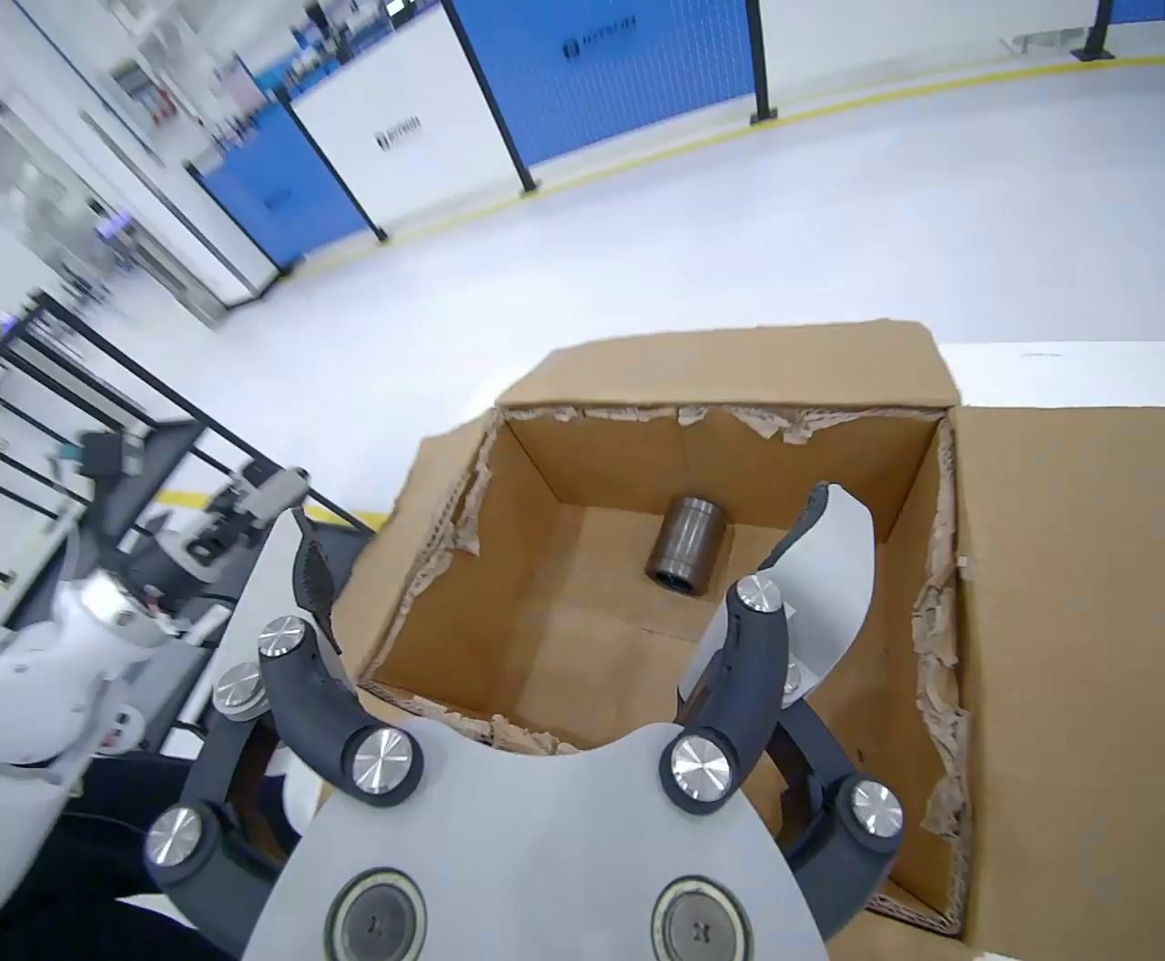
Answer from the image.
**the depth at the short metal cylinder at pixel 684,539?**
It's about 35.9 cm away.

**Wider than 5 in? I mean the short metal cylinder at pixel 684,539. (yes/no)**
no

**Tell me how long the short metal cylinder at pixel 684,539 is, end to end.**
Around 8.4 cm long.

